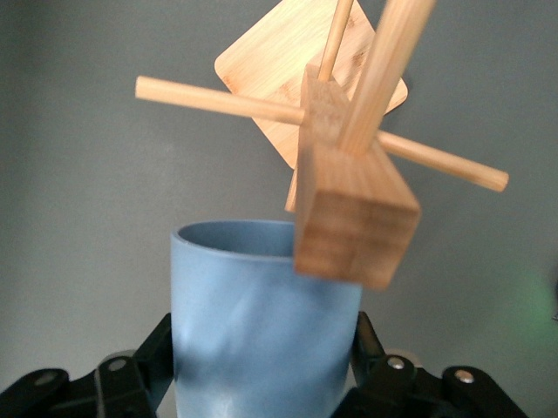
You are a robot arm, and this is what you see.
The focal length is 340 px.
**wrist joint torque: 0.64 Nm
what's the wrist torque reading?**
The wrist joint torque reads 0.64 Nm.

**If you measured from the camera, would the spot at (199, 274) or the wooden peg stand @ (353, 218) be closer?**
the wooden peg stand @ (353, 218)

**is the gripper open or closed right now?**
Closed around the cup

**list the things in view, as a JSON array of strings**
["blue cup", "wooden stand with pegs", "black gripper fingers", "grey surface"]

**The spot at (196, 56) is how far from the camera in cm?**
about 37.6cm

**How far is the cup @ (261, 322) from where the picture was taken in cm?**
about 10.6cm

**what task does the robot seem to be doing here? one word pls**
Hanging

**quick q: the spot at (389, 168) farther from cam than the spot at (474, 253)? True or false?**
false

